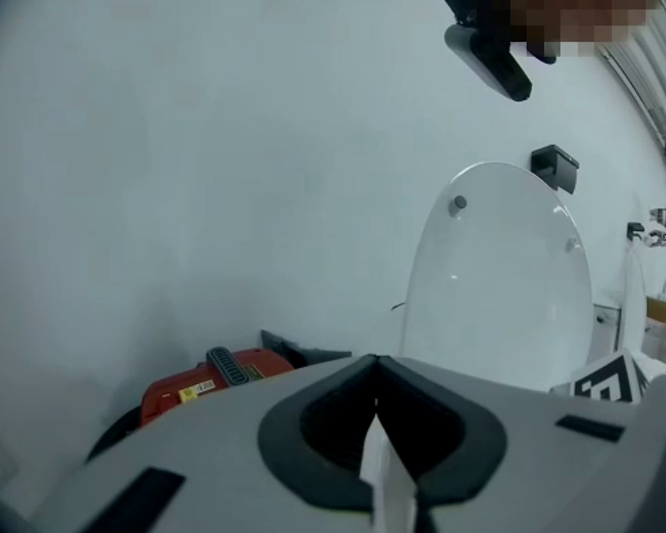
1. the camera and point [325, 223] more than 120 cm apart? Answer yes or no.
no
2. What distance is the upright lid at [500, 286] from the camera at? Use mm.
187 mm
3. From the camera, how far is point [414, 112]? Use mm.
471 mm
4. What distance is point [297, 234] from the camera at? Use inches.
21.0 in
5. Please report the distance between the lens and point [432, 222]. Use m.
0.181 m
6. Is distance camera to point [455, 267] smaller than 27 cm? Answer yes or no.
yes
